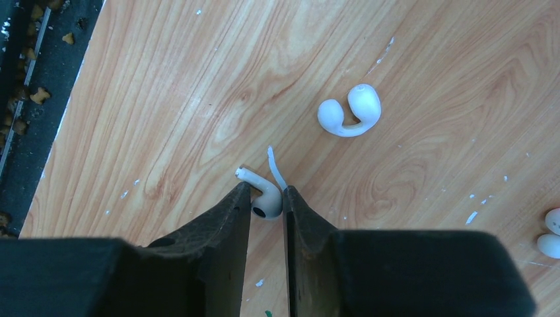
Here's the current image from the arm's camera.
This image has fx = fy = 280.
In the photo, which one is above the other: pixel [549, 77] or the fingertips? pixel [549, 77]
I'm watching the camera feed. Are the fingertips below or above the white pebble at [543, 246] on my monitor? above
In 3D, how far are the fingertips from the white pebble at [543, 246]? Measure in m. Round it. 0.15 m
